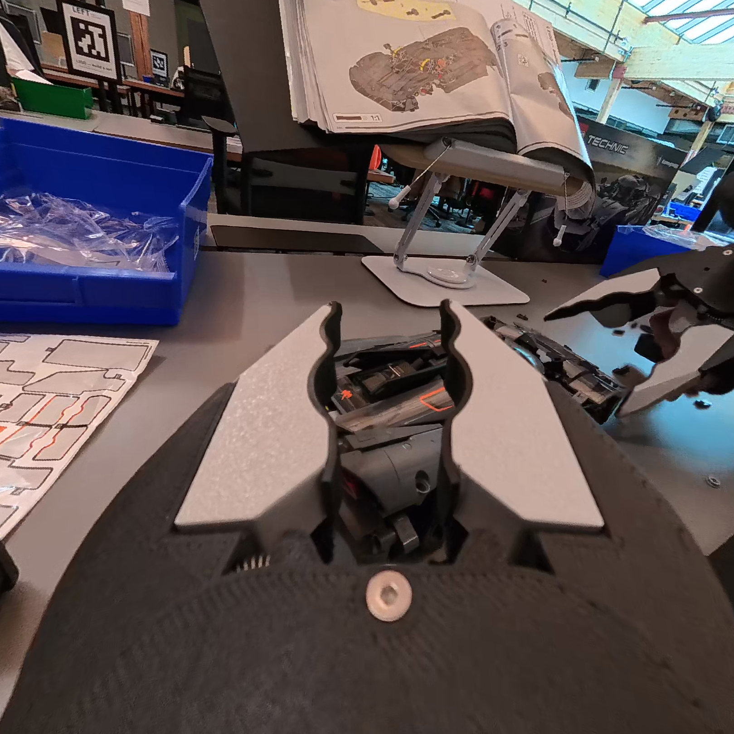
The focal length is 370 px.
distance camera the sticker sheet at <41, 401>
~233 mm
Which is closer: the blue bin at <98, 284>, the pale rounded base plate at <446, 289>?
the blue bin
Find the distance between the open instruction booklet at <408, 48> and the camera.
~361 mm
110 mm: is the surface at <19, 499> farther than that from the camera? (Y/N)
Y
